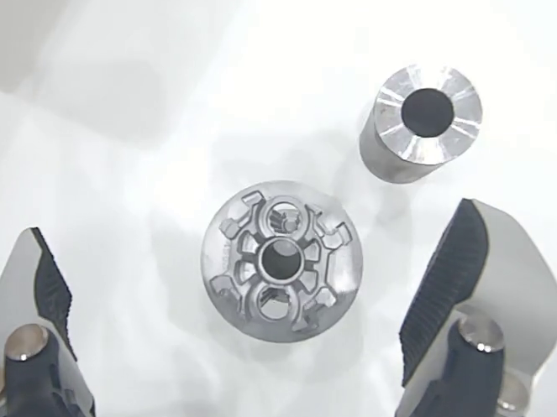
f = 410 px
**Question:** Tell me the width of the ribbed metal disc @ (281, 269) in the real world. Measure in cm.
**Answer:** 5.8 centimeters

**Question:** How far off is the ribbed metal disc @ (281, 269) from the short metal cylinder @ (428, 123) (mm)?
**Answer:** 74 millimeters

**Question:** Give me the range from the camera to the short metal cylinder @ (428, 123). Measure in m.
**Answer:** 0.144 meters

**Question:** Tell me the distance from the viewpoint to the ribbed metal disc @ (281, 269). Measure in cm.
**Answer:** 14.0 centimeters

